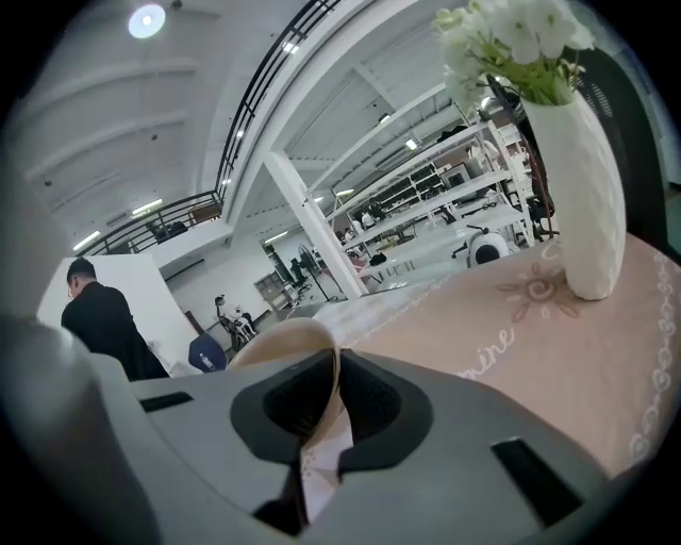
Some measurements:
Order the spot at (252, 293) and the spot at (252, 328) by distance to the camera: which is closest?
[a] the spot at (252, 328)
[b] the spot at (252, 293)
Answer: [a] the spot at (252, 328)
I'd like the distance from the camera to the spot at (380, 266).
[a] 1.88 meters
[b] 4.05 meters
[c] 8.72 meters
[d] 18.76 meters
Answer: [a] 1.88 meters
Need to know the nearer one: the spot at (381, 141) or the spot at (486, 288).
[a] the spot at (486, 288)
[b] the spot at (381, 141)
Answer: [a] the spot at (486, 288)
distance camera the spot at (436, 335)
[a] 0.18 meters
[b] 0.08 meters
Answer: [a] 0.18 meters
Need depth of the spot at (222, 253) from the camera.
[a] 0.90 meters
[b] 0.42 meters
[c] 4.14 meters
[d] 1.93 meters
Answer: [c] 4.14 meters
